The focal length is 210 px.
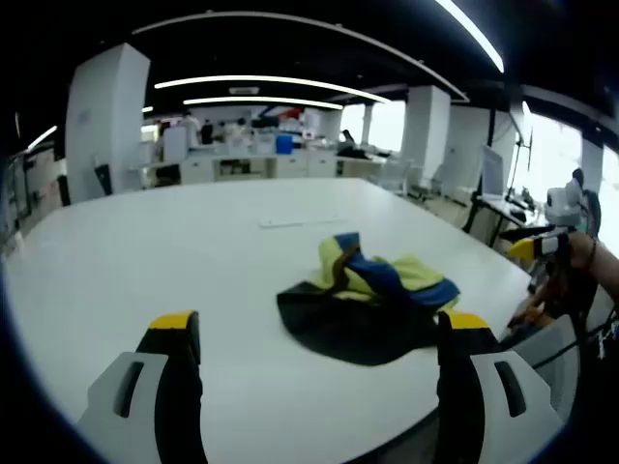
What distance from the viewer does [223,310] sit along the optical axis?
301mm

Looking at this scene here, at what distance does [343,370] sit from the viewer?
227 millimetres

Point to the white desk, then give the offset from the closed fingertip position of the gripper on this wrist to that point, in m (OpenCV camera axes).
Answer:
(145, 242), offset (-0.496, -0.017, 0.322)

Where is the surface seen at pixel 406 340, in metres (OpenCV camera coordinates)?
(0.136, 0.168, 0.262)

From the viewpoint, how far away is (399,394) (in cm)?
18.8

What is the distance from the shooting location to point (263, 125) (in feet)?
17.634

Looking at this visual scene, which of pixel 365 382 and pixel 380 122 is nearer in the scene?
pixel 365 382

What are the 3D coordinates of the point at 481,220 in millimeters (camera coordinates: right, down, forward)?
(1642, -96, 1593)

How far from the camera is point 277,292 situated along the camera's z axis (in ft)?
1.185

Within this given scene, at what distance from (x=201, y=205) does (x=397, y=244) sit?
0.738 meters

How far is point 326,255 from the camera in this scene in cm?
38.9

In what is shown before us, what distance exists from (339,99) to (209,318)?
6.522m

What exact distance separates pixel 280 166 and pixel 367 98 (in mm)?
4403

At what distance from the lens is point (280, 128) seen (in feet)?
18.187

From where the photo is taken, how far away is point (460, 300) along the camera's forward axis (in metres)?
0.352

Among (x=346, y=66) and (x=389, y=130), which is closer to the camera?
(x=346, y=66)

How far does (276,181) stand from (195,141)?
144.12 inches

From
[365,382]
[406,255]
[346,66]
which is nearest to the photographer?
[365,382]
